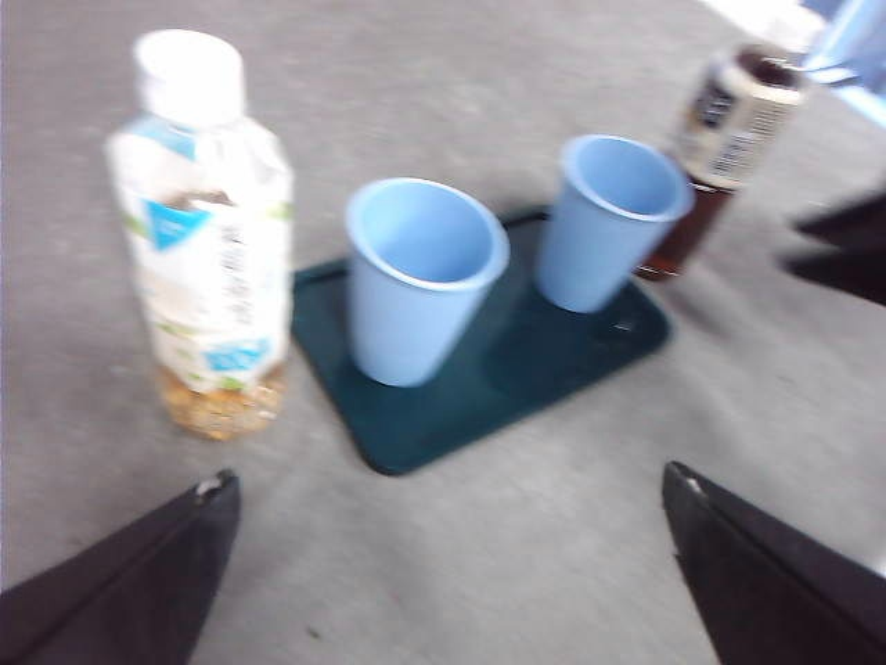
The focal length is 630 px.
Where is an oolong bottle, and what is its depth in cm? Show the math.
Position in the image: (209, 236)
Edges: (129, 249), (291, 211)
Apparent size = √((291 − 129)² + (249 − 211)²) = 166 px
True size ≈ 6.4 cm
Distance = focal length × true size / apparent size = 630 × 6.4 / 166 = 24.3 cm
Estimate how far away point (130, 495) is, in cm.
32.1
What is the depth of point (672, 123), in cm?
70.3
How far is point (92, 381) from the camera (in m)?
0.353
